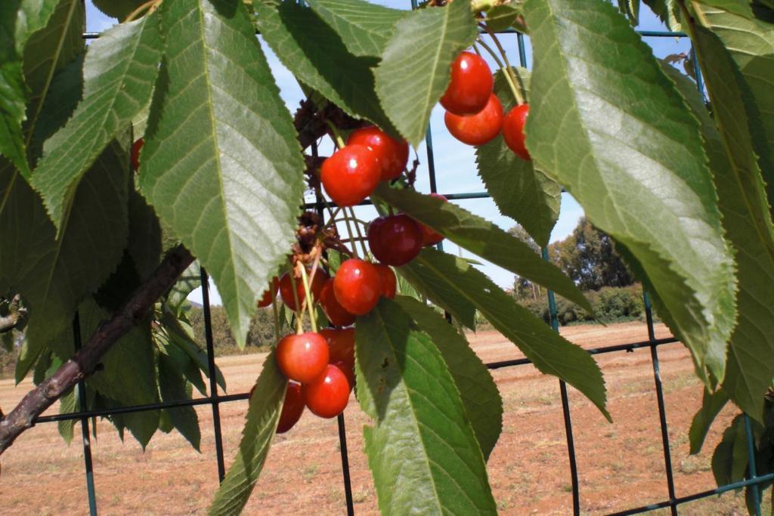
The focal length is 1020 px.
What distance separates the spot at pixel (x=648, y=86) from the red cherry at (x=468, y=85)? 5.8 centimetres
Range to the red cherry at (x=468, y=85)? 33.7 centimetres
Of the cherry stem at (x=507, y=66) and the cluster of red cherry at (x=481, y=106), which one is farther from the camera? the cherry stem
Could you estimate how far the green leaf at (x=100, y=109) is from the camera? 33.3 centimetres
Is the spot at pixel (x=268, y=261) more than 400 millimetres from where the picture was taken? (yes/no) no
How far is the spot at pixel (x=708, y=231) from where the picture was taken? 30.9 centimetres
